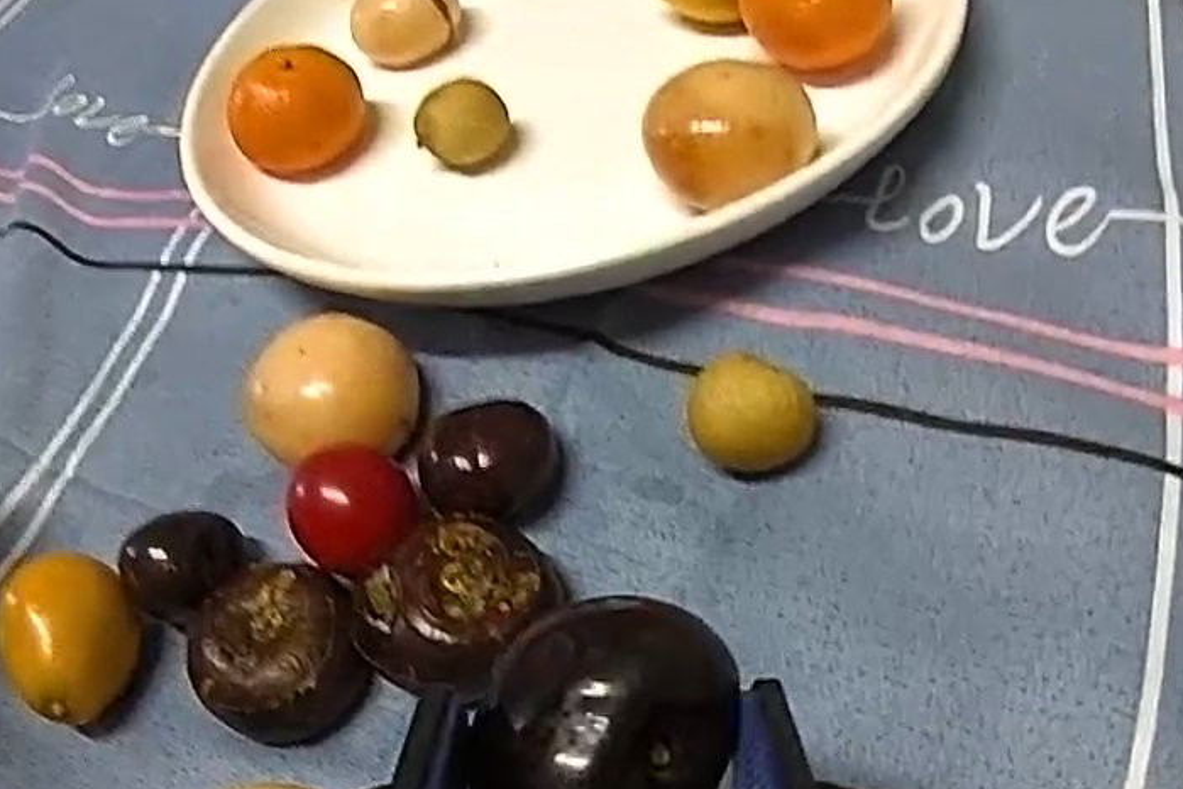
Which of the small yellow fruit @ (753, 410) or the smaller glossy dark purple fruit @ (606, 735) survives longer if the picture is cropped downward from its top?
the smaller glossy dark purple fruit

If the items were numbered upward starting from the bottom of the picture, which of the smaller glossy dark purple fruit @ (606, 735) or the small yellow fruit @ (753, 410) gets the smaller number?
the smaller glossy dark purple fruit

Imagine walking toward the camera from a point far beyond both objects along its line of sight. Which would you reach first, the smaller glossy dark purple fruit @ (606, 735) or the small yellow fruit @ (753, 410)?
the small yellow fruit

